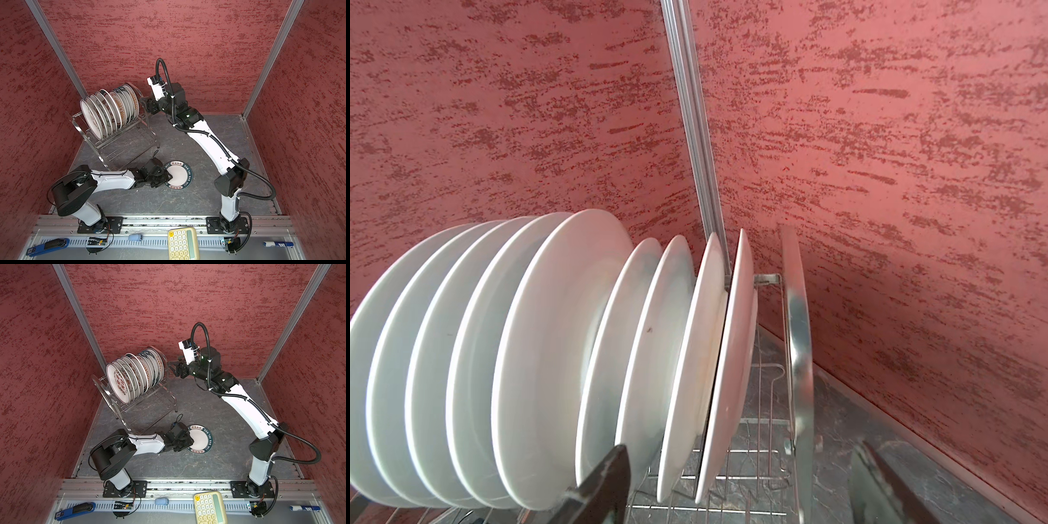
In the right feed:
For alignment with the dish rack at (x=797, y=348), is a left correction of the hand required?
No.
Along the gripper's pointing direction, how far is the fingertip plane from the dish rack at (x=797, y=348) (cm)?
8.5
